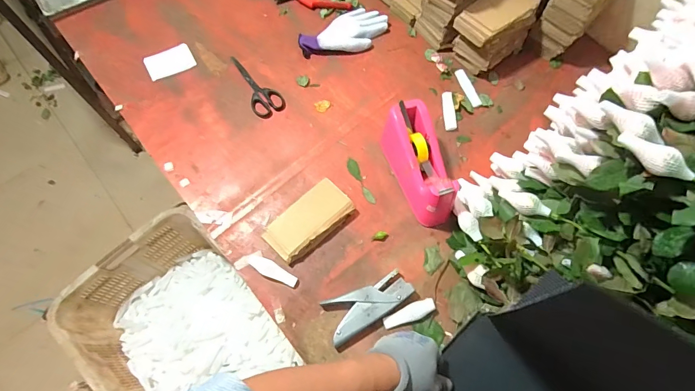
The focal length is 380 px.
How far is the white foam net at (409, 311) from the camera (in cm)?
62.0
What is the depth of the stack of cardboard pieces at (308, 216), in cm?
66.3
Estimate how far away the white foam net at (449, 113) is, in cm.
78.0
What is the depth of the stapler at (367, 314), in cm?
61.9
